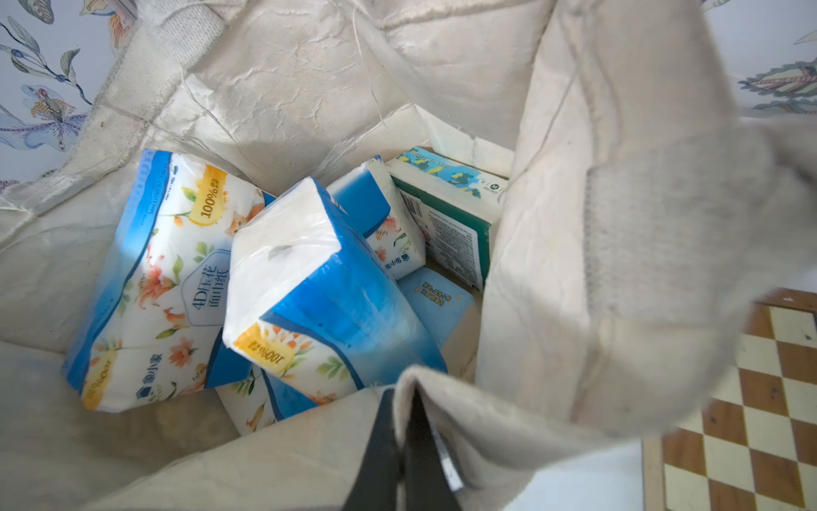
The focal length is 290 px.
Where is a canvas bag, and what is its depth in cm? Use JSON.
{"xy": [285, 89], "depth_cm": 19.1}
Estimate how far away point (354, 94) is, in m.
0.21
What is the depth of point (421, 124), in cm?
25.6
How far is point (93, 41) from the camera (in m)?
0.58
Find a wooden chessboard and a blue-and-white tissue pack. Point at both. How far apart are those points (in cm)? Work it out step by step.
Wooden chessboard: pixel (736, 460), depth ~ 20.5 cm
Blue-and-white tissue pack: pixel (367, 196), depth ~ 21.2 cm
Gap in the image plane ~ 31.9 cm
Depth gap = 21.2 - 20.5 = 0.7 cm
Total distance = sqrt(gap in the image plane**2 + depth gap**2) = sqrt(31.9**2 + 0.7**2) = 31.9 cm
